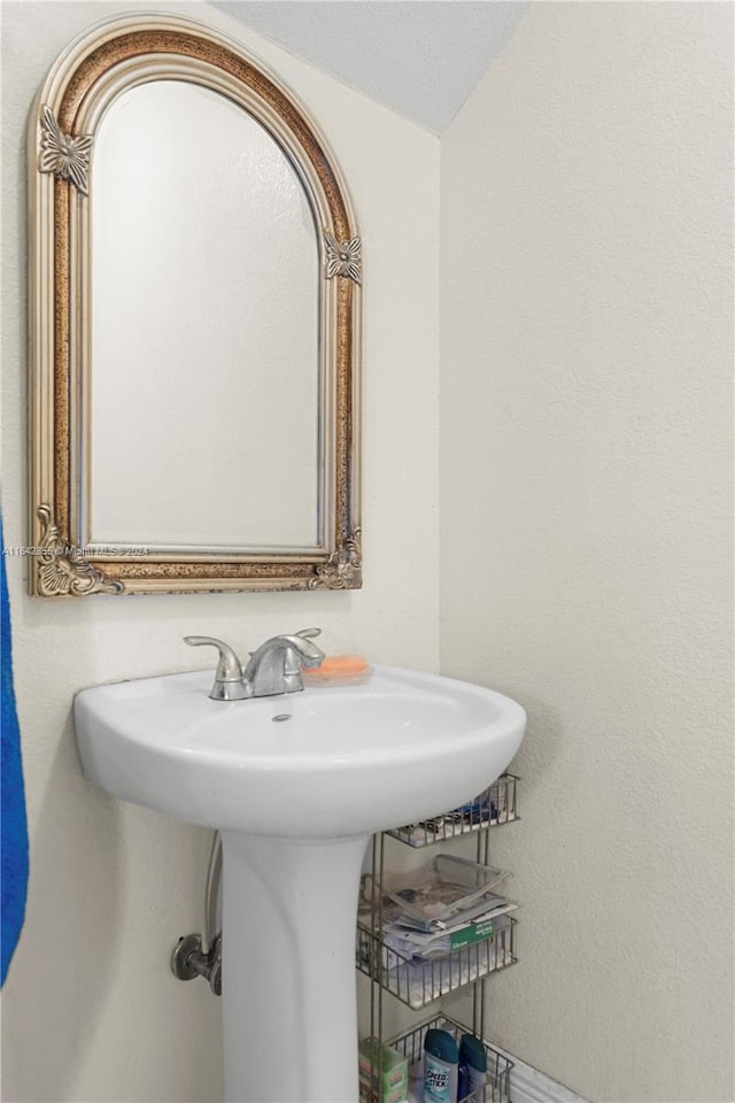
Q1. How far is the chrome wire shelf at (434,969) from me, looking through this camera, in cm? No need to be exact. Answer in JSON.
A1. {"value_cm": 150}

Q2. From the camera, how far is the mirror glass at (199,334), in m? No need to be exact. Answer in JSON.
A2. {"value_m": 1.43}

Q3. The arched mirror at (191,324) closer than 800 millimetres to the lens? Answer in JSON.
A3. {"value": false}

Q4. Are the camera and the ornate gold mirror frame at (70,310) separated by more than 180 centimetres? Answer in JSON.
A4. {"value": false}

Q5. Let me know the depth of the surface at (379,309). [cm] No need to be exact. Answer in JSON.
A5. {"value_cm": 169}

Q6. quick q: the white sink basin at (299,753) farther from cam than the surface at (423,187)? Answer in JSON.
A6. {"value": false}

